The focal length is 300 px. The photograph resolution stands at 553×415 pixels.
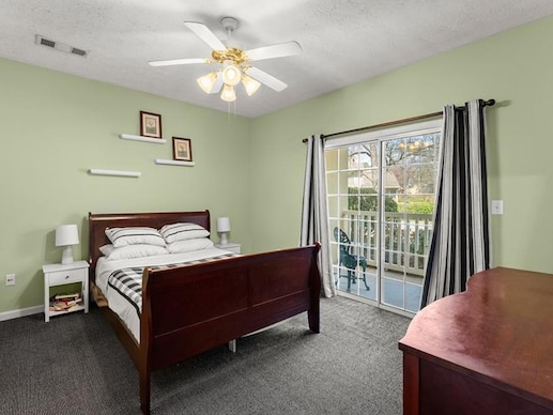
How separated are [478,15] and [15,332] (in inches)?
192

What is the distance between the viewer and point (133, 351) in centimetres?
209

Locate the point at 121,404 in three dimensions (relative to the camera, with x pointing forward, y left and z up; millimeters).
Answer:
(1850, 979, -1237)

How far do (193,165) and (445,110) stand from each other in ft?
10.7

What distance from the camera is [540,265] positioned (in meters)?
2.48

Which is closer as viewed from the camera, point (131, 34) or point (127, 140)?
point (131, 34)

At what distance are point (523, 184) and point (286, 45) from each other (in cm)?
222

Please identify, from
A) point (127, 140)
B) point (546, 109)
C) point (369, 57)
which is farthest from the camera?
point (127, 140)

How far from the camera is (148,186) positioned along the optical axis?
4007 millimetres

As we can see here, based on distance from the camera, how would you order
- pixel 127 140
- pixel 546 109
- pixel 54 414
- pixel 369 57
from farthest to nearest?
pixel 127 140
pixel 369 57
pixel 546 109
pixel 54 414

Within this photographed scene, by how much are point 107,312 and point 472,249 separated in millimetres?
3403

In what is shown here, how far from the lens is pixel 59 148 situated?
129 inches

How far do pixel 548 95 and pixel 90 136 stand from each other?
4.53 meters

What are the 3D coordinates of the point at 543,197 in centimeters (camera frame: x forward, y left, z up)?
(244, -208, 8)

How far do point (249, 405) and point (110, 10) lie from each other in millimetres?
2990

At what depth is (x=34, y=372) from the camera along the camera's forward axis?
2.12 meters

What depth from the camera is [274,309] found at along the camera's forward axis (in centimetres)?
259

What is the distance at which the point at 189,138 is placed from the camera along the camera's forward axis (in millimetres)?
4402

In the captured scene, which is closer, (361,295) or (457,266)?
(457,266)

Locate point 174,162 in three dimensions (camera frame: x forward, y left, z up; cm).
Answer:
(420, 148, 66)

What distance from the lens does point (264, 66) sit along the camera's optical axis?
3175mm

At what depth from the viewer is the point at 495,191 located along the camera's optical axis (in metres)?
2.68

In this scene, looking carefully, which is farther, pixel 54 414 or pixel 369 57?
pixel 369 57
